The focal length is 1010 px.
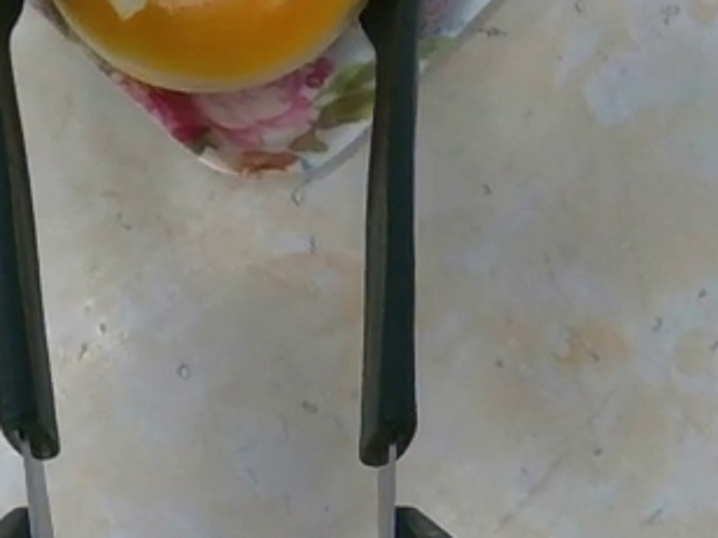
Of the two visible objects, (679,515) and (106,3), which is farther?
(679,515)

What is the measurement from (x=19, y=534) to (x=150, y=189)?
111mm

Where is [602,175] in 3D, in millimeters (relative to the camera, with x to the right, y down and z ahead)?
(52, -20, 231)

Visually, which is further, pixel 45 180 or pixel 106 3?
pixel 45 180

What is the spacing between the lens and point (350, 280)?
224mm

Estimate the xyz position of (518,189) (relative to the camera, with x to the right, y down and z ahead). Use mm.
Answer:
(34, -17, 229)

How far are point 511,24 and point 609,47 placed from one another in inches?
0.86

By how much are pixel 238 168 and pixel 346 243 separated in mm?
32

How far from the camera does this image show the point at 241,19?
0.189 metres

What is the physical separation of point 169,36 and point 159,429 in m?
0.084

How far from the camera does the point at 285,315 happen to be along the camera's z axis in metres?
0.222

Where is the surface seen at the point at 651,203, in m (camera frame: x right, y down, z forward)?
(0.063, -0.013, 0.231)

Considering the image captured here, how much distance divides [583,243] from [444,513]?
67mm

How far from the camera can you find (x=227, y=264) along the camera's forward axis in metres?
0.221

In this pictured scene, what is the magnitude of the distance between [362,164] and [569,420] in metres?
0.073

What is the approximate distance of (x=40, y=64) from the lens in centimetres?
21.9

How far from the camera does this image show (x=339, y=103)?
0.220 m

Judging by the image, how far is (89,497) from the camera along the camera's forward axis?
0.709 feet

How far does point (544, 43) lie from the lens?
230 millimetres

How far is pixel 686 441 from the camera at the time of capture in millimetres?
230
